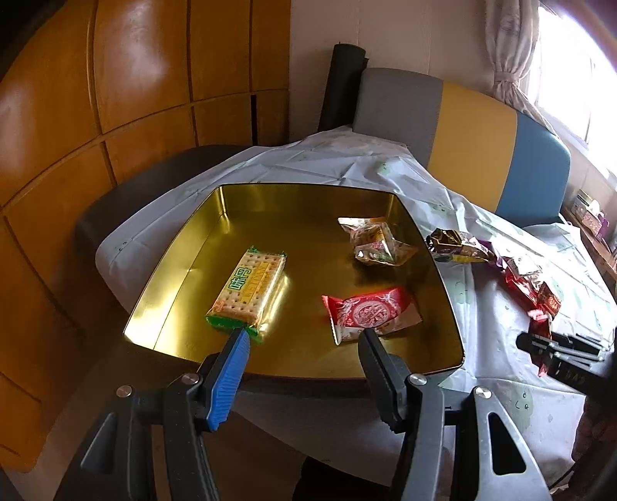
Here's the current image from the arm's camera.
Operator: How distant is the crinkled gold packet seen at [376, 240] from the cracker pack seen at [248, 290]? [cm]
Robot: I get 15.0cm.
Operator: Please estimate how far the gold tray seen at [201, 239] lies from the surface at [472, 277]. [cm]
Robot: Estimated: 38.1cm.
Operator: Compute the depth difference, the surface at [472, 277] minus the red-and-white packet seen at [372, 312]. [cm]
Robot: Roughly 6.6cm farther from the camera.
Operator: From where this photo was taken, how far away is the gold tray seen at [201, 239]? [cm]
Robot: Looks like 29.8cm.
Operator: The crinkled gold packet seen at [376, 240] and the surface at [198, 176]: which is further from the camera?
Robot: It would be the surface at [198, 176].
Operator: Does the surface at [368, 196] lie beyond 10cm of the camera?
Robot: Yes
